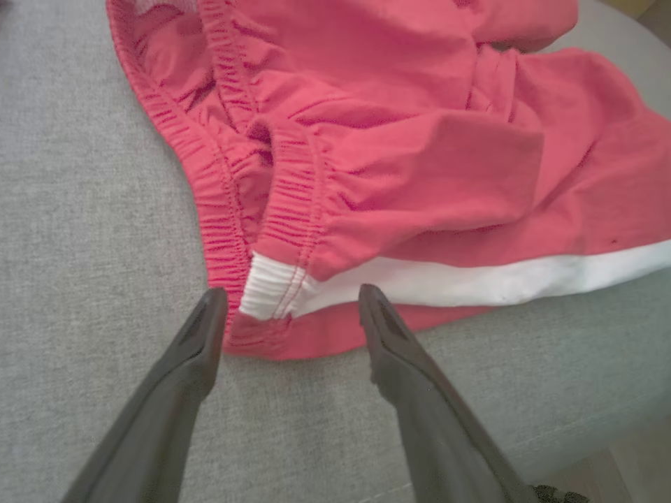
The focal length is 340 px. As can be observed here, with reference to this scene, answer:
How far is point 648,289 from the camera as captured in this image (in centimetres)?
22.8

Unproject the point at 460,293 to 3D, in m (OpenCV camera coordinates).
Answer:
(0.055, 0.019, 0.159)

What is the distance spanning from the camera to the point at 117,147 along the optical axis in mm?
136

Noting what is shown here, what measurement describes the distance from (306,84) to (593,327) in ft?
0.66

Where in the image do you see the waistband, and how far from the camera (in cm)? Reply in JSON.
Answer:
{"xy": [291, 203], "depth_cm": 11.0}

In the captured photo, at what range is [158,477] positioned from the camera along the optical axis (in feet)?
0.18

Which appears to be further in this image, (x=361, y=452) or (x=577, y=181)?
(x=577, y=181)

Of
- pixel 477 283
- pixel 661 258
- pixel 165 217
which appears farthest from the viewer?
pixel 661 258

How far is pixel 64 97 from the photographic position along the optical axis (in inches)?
5.41

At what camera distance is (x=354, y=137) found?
0.14 meters

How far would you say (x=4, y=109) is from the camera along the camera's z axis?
0.13 m

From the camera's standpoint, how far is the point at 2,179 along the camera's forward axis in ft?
0.38

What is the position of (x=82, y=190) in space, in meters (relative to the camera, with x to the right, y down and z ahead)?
(-0.100, -0.025, 0.124)

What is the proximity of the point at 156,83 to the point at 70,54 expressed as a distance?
0.158 ft

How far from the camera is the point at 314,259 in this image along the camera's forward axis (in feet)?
0.35

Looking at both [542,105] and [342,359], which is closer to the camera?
[342,359]

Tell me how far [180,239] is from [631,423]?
0.25 meters

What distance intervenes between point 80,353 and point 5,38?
0.520 ft
